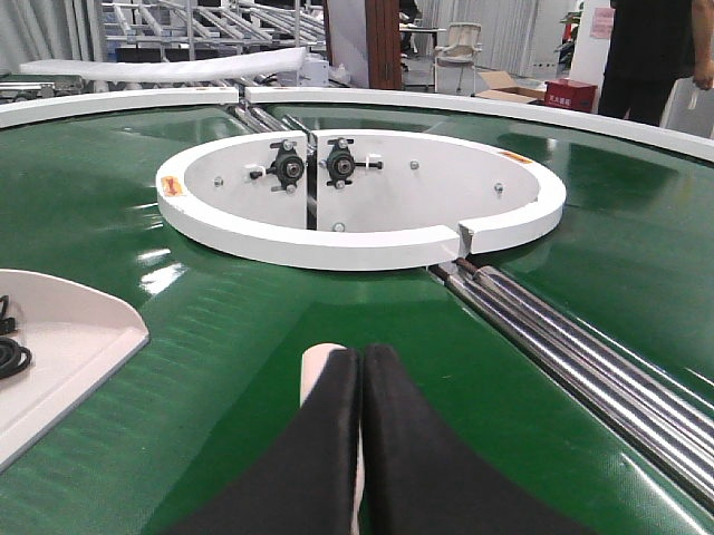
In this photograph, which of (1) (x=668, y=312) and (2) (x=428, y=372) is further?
(1) (x=668, y=312)

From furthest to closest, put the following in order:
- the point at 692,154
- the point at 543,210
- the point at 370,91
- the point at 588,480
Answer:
the point at 370,91 → the point at 692,154 → the point at 543,210 → the point at 588,480

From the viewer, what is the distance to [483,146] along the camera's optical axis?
1112 millimetres

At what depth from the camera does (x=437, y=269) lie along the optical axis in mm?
680

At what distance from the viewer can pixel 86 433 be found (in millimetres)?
402

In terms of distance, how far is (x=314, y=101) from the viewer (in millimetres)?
1703

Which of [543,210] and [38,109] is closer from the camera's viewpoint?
[543,210]

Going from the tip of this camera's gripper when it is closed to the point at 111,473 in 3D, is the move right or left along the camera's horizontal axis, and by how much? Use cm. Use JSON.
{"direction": "left", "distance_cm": 16.5}

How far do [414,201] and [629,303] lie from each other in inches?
24.21

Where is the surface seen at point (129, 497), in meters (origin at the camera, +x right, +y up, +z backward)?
(-0.146, -0.158, -0.354)

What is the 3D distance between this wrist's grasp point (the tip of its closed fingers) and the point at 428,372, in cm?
38.1

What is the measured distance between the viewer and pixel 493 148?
109.6 centimetres

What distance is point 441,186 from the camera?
3.775 feet

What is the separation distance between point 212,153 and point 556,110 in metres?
1.08

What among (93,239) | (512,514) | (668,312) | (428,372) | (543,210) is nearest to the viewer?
(512,514)

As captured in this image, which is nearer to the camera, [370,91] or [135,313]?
[135,313]

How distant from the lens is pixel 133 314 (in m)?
0.51

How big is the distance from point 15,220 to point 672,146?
1.36 m

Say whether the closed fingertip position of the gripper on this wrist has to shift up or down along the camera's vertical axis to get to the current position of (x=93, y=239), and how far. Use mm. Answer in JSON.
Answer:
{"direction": "up", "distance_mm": 43}

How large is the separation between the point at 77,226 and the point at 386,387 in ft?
2.43

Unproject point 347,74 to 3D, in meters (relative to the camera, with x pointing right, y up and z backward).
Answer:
(-0.048, 0.736, -2.315)

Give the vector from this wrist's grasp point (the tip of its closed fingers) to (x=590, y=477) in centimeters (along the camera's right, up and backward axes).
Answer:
(16.0, -12.8, -26.5)

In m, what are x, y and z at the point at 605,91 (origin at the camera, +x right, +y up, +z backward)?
(1.303, 0.837, -2.949)

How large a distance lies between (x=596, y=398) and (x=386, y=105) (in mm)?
1392

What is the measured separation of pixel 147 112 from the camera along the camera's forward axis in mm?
1426

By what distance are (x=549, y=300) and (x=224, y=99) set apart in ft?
4.01

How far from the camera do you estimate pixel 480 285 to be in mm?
647
